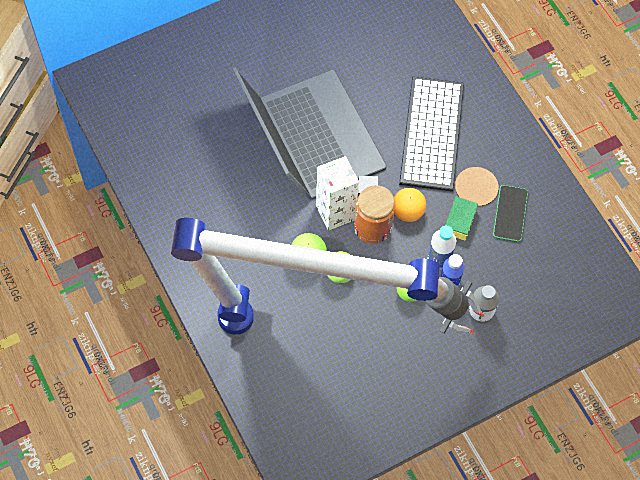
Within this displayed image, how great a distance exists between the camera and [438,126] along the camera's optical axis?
310.5cm

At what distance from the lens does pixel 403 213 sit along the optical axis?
296.3cm

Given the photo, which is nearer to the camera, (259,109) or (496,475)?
(259,109)

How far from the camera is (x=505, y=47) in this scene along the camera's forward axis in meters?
3.998

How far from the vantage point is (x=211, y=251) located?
251.4 cm

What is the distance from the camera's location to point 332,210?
2908 mm

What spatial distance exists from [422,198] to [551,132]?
1042 millimetres

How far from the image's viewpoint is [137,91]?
315.0cm

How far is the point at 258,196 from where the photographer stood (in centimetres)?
303.6

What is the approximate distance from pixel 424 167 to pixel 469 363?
498mm

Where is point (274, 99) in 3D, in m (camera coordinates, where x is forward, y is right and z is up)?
(3.133, -0.112, 0.346)

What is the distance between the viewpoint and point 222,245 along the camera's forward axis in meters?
2.512

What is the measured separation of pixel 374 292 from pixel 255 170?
423mm

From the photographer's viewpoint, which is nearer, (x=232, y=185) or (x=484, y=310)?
(x=484, y=310)

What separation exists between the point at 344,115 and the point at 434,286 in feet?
2.305

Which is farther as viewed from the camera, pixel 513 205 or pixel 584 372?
pixel 584 372

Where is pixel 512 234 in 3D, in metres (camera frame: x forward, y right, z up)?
(2.998, 0.454, 0.013)
